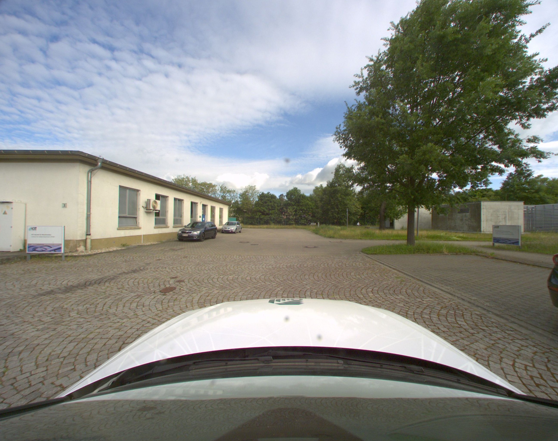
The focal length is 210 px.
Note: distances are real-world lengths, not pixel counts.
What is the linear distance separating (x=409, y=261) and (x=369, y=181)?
4.34m

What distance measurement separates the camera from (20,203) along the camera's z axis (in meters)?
8.84

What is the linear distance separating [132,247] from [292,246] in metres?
8.82

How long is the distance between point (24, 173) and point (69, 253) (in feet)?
13.8

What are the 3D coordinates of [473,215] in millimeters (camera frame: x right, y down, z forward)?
(23997, -479, 26344)

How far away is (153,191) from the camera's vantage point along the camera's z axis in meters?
14.0

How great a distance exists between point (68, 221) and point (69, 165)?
7.91ft

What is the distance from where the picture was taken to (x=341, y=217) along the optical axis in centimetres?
4118

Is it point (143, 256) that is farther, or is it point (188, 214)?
point (188, 214)

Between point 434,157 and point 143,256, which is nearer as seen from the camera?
point 434,157

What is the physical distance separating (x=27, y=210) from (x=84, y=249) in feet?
9.22

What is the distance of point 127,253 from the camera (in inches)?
362

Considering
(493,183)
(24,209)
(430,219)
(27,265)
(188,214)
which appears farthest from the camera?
(430,219)

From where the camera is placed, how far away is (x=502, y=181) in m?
45.0

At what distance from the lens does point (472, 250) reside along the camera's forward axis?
29.8 ft

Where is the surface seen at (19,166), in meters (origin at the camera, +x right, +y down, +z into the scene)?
(-11.52, -2.27, 9.12)

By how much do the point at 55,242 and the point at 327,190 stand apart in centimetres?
4127

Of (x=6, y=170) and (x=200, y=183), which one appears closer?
(x=6, y=170)

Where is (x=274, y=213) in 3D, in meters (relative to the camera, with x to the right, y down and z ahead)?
(-2.32, -1.64, 58.66)

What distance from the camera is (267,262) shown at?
7534mm

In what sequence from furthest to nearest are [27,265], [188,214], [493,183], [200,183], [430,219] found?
[200,183]
[430,219]
[188,214]
[493,183]
[27,265]

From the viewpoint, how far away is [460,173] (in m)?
9.57

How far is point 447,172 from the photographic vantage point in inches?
349
